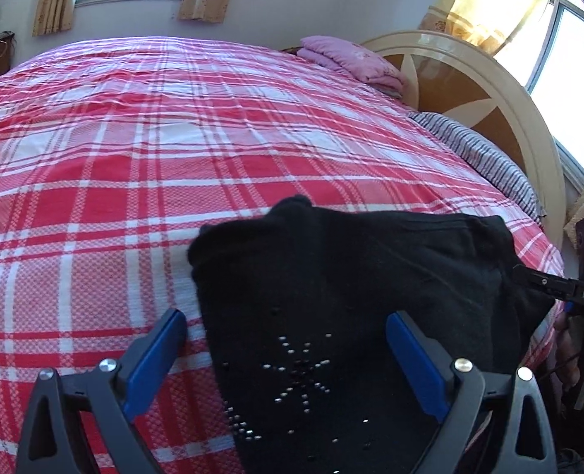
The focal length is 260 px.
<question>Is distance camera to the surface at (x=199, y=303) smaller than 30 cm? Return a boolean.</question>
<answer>true</answer>
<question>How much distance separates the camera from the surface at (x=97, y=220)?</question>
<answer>11.8 cm</answer>
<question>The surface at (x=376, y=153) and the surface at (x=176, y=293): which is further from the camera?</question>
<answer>the surface at (x=376, y=153)</answer>
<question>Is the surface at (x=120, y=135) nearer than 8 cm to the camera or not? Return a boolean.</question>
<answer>false</answer>
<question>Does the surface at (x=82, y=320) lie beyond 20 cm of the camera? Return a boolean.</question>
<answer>false</answer>
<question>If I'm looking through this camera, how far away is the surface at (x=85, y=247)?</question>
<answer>10.4 cm</answer>
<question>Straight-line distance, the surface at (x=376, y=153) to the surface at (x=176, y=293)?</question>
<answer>32.7 cm</answer>
